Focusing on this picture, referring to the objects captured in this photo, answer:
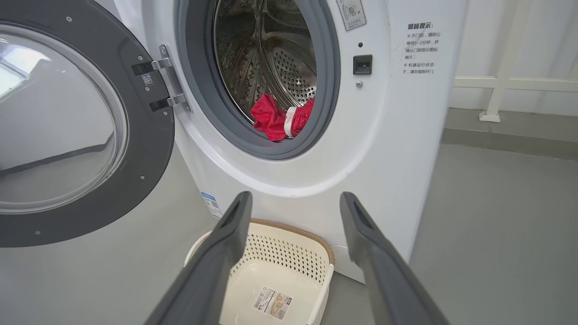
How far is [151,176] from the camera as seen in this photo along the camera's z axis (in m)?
0.490

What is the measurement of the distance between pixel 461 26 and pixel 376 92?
9.8cm

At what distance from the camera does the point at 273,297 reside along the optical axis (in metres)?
0.517

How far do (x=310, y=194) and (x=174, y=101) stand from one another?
1.155 feet

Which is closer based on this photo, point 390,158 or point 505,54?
point 390,158

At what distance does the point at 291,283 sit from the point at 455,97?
1.118 m

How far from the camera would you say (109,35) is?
1.202ft

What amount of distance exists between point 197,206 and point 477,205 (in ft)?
3.059

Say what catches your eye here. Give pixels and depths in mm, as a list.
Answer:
- white railing (510, 81): 822 mm

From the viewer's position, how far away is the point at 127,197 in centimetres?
47.2

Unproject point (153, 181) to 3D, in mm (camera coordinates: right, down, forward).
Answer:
(-302, 0, 495)

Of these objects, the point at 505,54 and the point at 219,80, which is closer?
the point at 219,80

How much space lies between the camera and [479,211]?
0.622 m

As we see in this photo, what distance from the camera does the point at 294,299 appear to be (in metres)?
0.506

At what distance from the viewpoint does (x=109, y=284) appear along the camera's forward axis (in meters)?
0.622

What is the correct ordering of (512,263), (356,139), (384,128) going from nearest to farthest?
(384,128)
(356,139)
(512,263)

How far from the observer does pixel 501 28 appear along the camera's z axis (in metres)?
0.776

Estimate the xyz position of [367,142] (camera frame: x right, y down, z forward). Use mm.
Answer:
(107, -52, 299)
